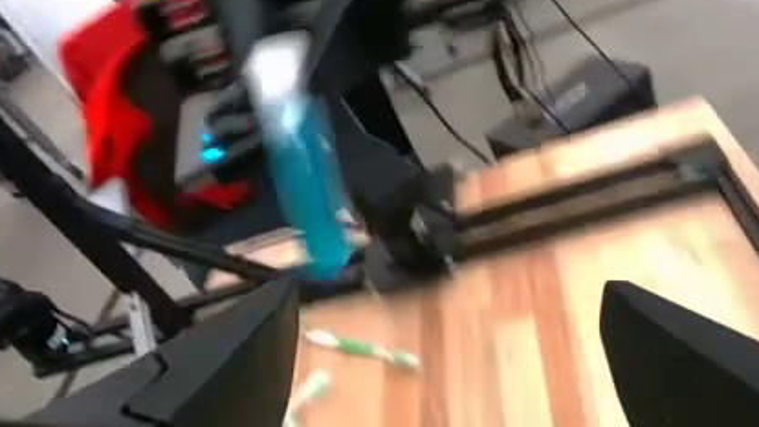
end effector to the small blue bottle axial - 0.13 m.
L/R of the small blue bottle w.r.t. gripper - Left.
